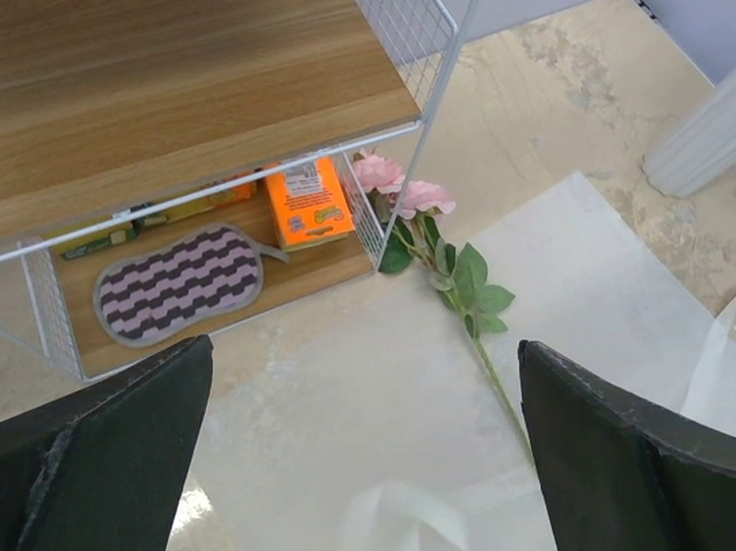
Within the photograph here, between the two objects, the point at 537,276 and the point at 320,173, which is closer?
the point at 320,173

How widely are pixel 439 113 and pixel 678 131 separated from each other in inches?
11.59

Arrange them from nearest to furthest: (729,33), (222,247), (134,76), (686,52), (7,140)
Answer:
1. (7,140)
2. (134,76)
3. (222,247)
4. (729,33)
5. (686,52)

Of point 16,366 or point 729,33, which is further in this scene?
point 729,33

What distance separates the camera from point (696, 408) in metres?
0.57

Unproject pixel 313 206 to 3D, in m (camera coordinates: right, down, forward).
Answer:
(-0.053, -0.069, 0.527)

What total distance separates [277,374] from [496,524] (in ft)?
0.83

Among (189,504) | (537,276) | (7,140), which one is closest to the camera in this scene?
(7,140)

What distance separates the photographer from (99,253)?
52.5 cm

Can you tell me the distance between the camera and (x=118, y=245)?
53.1cm

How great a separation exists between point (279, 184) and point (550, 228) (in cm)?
32.7

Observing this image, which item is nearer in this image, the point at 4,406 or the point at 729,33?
the point at 4,406

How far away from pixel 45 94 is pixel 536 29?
0.68 metres

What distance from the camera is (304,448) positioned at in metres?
0.50

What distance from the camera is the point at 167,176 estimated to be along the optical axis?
1.001ft

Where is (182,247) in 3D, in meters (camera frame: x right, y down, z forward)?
(-0.182, -0.028, 0.525)

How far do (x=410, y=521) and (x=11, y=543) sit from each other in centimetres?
46.2

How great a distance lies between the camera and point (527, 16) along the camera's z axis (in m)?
0.75

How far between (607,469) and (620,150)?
27.73 inches

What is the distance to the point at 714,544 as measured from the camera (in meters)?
0.06

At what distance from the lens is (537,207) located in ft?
2.09

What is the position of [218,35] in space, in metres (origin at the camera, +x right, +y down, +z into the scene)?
(-0.098, -0.159, 0.348)

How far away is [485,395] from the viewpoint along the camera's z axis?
0.54 metres
